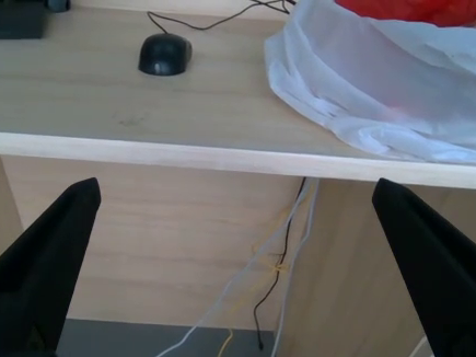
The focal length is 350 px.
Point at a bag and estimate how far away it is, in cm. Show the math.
Location: (410, 76)
Edge pixels: (408, 159), (420, 23)
Apparent size = sqrt((420 - 408)**2 + (159 - 23)**2) = 137 px
True size ~ 9.3 cm
Distance from the camera = focal length * true size / apparent size = 350 * 9.3 / 137 = 23.8 cm
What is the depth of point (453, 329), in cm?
8.6
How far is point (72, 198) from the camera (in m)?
0.111
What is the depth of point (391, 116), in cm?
25.0
